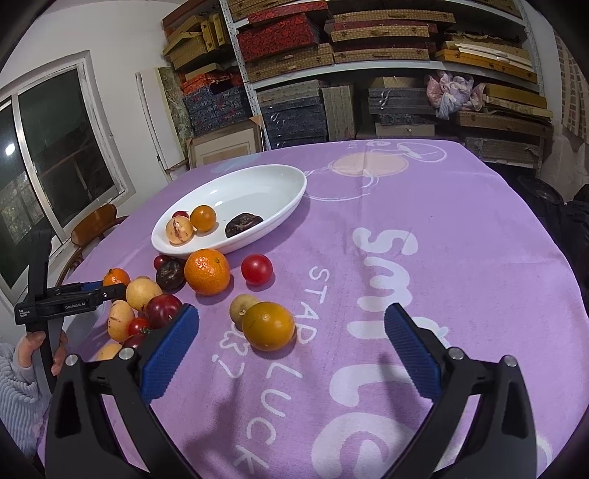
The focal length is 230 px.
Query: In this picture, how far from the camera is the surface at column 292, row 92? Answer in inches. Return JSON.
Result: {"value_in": 45.2}
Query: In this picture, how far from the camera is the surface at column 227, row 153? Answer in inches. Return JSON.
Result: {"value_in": 55.1}
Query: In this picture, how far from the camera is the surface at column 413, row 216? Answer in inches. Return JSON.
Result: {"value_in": 10.0}
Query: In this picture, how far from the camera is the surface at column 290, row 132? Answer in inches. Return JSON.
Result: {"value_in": 51.7}
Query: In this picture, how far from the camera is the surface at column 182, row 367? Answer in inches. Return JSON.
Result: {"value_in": 6.4}
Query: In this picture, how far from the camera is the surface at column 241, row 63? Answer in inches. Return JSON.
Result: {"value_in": 41.5}
